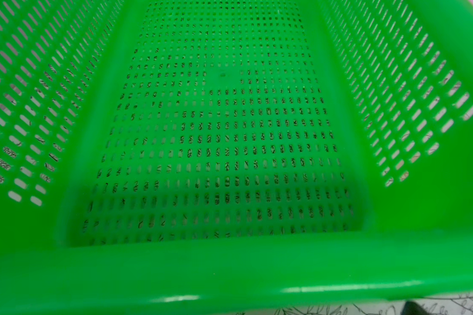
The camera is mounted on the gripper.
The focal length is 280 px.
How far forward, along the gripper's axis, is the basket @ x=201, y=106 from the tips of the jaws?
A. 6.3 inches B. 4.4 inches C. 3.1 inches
A
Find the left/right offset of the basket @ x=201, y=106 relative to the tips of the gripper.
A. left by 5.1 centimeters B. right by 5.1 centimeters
A
